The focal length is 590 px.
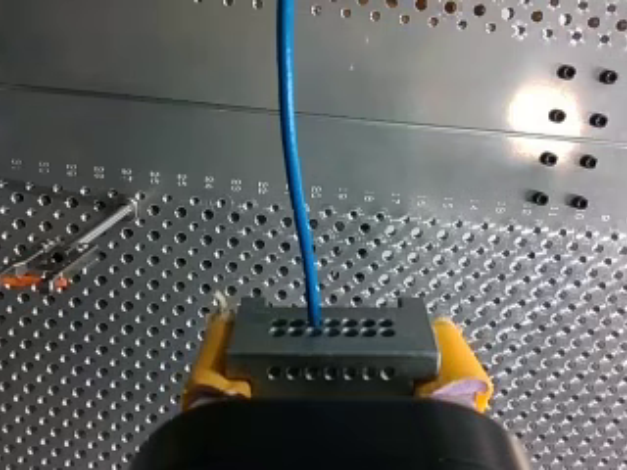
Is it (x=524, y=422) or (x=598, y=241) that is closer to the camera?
(x=598, y=241)

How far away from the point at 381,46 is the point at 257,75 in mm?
88

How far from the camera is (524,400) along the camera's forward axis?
489mm

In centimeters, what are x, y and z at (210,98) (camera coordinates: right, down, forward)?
(-7.3, -9.7, 42.4)

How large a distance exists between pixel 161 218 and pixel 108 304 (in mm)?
84

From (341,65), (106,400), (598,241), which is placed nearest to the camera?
(341,65)

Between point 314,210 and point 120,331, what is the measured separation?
18.5 centimetres

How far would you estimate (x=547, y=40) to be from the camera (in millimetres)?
411

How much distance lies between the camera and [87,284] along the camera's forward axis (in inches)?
18.20

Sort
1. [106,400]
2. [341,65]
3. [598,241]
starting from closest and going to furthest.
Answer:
1. [341,65]
2. [598,241]
3. [106,400]

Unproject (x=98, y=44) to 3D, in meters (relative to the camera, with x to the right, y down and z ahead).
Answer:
(-0.147, -0.131, 0.414)

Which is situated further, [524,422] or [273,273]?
[524,422]

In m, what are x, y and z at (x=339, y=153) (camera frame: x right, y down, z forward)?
(0.019, -0.060, 0.434)

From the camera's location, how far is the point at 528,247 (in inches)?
17.82

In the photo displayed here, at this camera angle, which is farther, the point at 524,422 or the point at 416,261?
the point at 524,422

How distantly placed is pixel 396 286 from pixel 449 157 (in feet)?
0.353

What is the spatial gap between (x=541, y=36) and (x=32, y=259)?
35.4 centimetres

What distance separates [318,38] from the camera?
0.412 m

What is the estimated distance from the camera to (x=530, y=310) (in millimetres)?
467

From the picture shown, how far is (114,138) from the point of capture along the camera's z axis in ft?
1.416

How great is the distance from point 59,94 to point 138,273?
0.460 feet

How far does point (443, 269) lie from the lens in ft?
1.502

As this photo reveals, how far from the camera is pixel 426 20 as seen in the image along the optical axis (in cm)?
40.8
